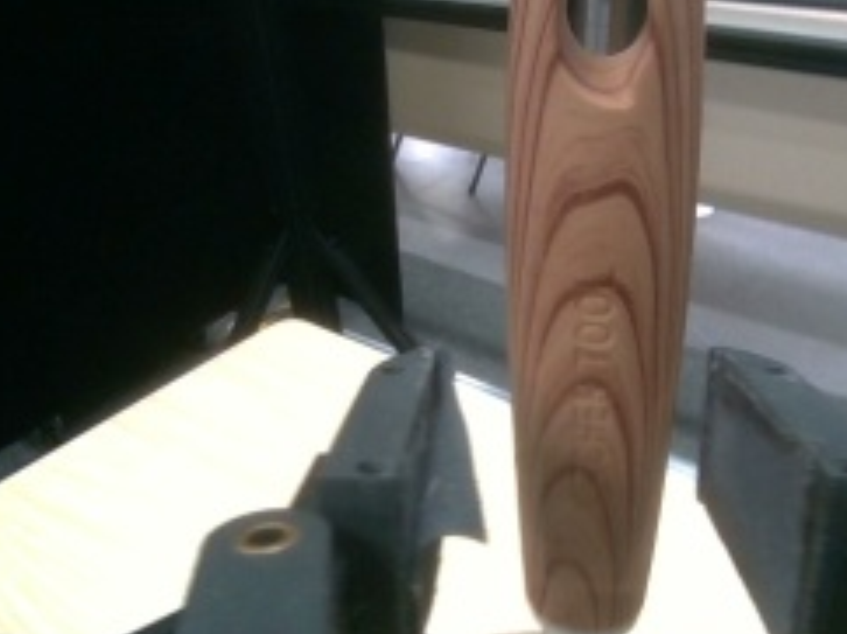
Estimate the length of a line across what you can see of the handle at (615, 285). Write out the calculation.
Actual span: about 2.1 cm
Opposite edges: (509, 285), (684, 285)
Span in pixels = 684 - 509 = 175 px
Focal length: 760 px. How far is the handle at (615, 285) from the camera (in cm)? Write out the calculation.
Distance from the camera = focal length * actual span / span in pixels = 760 * 2.1 / 175 = 9.1 cm
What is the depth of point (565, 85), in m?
0.084
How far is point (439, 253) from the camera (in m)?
2.114
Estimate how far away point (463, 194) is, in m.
2.429
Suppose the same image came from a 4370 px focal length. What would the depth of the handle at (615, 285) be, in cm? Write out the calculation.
Distance from the camera = focal length * actual span / span in pixels = 4370 * 2.1 / 175 = 52.4 cm
